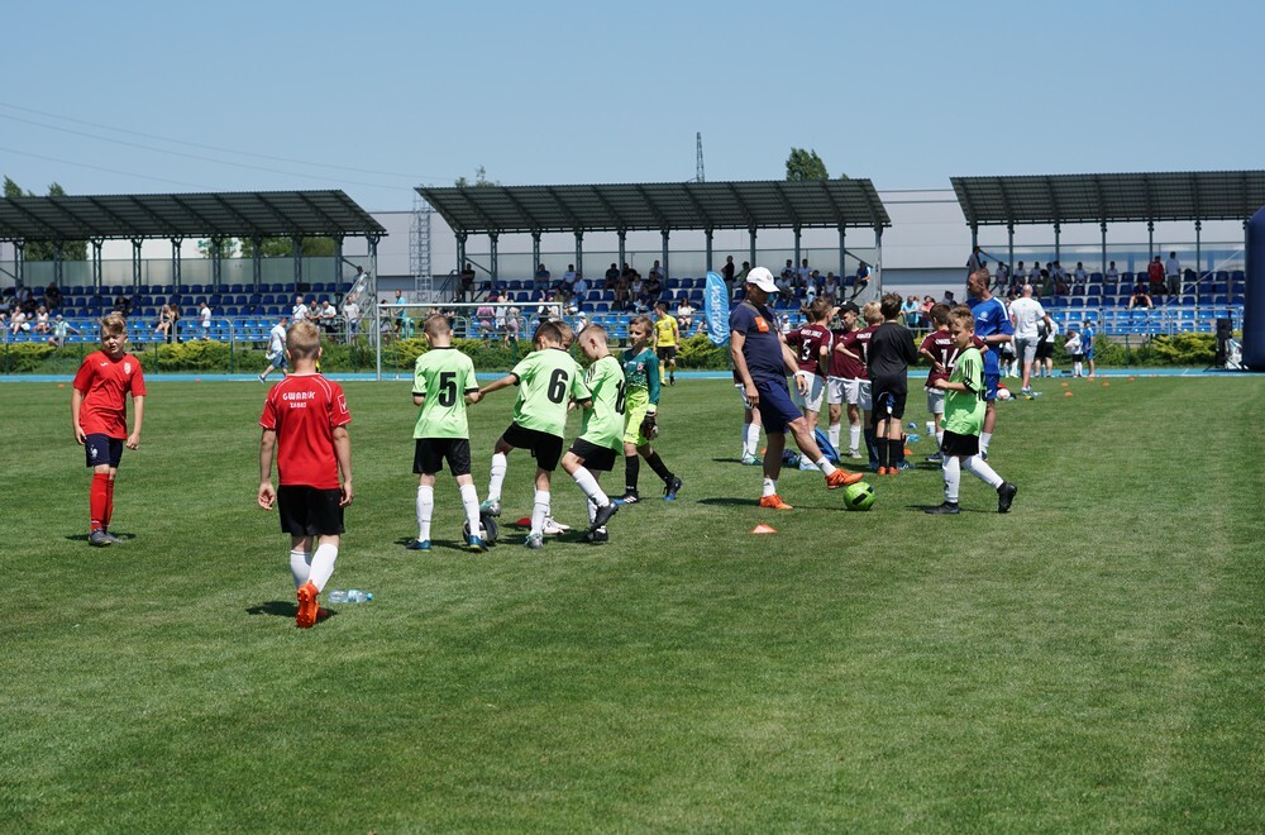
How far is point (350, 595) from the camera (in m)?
9.555
